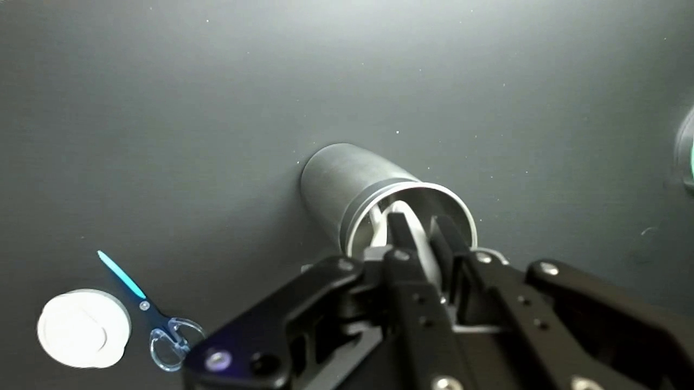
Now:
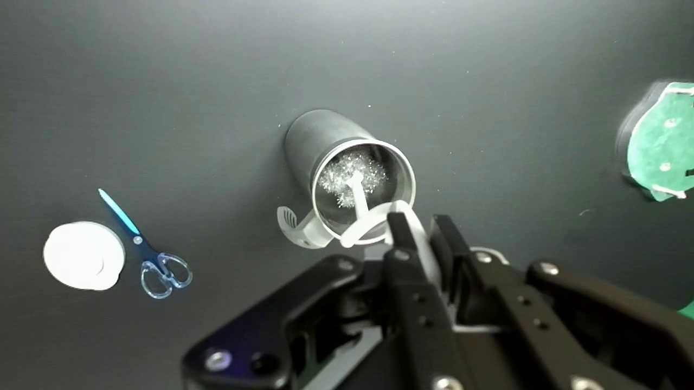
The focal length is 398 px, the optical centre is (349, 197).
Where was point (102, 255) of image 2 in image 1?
[104, 327]
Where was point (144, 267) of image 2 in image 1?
[153, 336]
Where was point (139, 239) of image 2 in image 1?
[145, 305]
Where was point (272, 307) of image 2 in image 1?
on the gripper
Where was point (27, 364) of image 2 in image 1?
out of view
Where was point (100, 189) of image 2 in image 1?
[99, 251]
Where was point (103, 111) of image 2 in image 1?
[98, 163]
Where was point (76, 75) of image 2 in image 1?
[66, 124]
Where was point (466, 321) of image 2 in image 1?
on the gripper
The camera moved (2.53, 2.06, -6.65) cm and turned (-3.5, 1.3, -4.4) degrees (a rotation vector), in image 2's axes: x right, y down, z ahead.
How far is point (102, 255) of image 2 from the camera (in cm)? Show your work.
Same point in image 1: (104, 327)
Lens distortion: small
With the camera's turn undone = (104, 327) rotated by (3.5, -1.3, 4.4) degrees = (87, 283)
Shift in y = 283 − 255 = 28 px
Pixels from centre = 283 − 197 = 86 px
Depth = (focal length × move down − pixels from centre × move ahead) ÷ shift = (398 × 2.06 − 86 × (-6.65)) ÷ 28 = (819.88 − (-571.9)) ÷ 28 = 1391.78 ÷ 28 = 49.7 cm
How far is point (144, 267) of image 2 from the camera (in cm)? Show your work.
Same point in image 1: (153, 336)
Lens distortion: small
With the camera's turn undone = (153, 336) rotated by (3.5, -1.3, 4.4) degrees = (136, 295)
Shift in y = 295 − 267 = 28 px
Pixels from centre = 295 − 197 = 98 px
Depth = (focal length × move down − pixels from centre × move ahead) ÷ shift = (398 × 2.06 − 98 × (-6.65)) ÷ 28 = (819.88 − (-651.7)) ÷ 28 = 1471.58 ÷ 28 = 52.6 cm
